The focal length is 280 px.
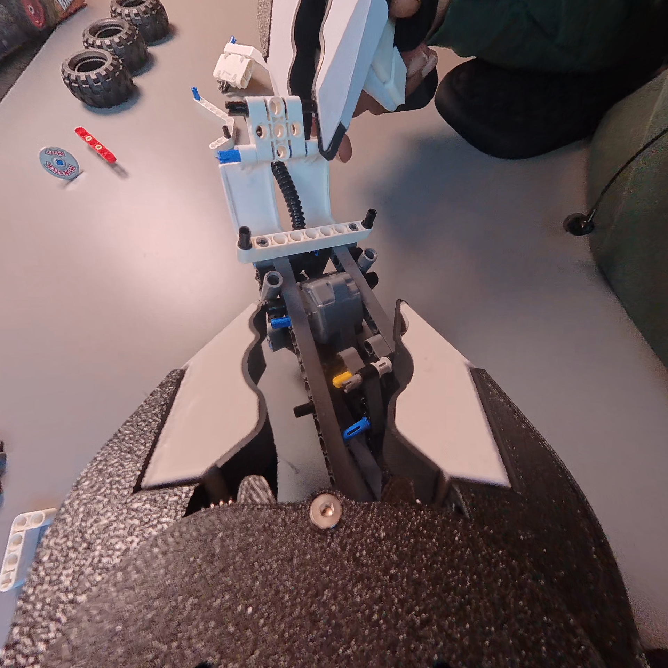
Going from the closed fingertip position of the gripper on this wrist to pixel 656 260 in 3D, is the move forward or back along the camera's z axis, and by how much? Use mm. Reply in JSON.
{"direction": "forward", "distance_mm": 31}

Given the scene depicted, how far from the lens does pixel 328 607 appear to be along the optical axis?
0.135ft

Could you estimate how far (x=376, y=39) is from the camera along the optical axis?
12.4cm

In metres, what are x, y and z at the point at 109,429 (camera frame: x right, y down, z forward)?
(-0.132, 0.056, 0.165)

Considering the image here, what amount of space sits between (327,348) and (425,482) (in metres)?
0.079

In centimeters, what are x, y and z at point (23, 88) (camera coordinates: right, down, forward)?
(-31.5, -24.9, 28.4)

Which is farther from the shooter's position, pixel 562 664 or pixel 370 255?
pixel 370 255

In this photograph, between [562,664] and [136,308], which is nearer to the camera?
[562,664]

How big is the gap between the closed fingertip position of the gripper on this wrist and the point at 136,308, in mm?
143

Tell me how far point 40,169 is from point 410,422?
1.187 ft

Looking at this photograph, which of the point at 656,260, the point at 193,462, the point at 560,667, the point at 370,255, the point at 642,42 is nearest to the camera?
the point at 560,667

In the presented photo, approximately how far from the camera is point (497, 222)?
0.735ft

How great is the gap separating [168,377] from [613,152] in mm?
341

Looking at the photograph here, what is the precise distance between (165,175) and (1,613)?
29.1 cm

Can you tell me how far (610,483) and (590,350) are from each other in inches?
3.10

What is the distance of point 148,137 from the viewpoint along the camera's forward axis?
259 millimetres

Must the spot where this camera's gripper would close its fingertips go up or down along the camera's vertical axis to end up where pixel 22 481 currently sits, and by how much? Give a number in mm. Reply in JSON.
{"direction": "down", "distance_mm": 96}

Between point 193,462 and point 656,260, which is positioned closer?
point 193,462

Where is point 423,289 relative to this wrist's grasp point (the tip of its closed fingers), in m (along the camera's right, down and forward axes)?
(0.064, -0.017, 0.049)

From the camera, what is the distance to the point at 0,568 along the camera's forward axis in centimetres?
14.0

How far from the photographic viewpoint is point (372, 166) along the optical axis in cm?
24.7

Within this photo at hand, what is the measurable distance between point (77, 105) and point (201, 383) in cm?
37.2

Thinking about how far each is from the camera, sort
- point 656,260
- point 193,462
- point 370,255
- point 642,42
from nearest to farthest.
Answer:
1. point 193,462
2. point 370,255
3. point 656,260
4. point 642,42

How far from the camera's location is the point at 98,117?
26.9 centimetres

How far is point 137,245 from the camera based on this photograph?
0.214 m

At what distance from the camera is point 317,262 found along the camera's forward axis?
0.146 meters

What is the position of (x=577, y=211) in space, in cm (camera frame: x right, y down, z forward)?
(19.9, -10.0, 22.8)
